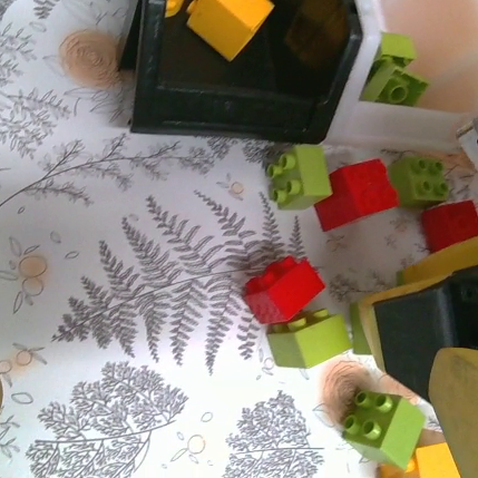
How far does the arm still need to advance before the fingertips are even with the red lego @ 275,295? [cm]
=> 11.3 centimetres forward.
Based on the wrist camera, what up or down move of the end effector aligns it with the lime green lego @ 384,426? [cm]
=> Just 12.8 centimetres down.
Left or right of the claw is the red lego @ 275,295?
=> It's right for the red lego @ 275,295.
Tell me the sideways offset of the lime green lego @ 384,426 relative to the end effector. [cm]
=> Approximately 9.2 centimetres right.
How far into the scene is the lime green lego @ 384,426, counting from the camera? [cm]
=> 22.7 centimetres or so.
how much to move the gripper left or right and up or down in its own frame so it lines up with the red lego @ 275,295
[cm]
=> It's 3.3 centimetres right and 6.5 centimetres down.
